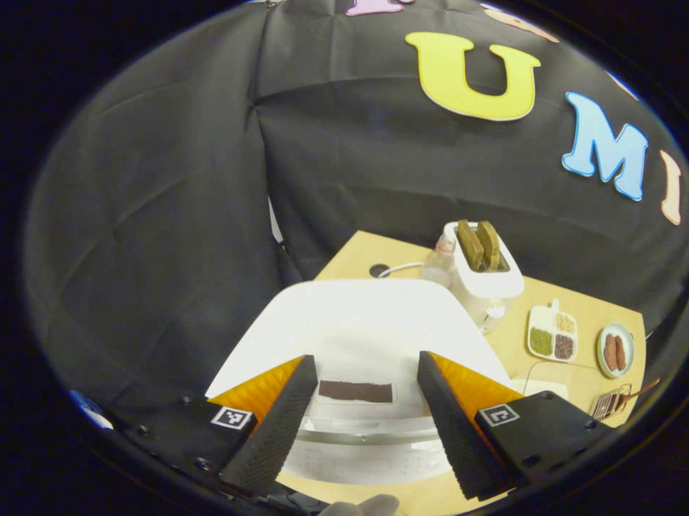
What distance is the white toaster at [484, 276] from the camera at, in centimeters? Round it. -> 37 centimeters
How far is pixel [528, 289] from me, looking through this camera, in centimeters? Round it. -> 51 centimeters
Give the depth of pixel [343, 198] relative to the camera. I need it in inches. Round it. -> 29 inches
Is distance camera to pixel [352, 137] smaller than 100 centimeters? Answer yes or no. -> Yes
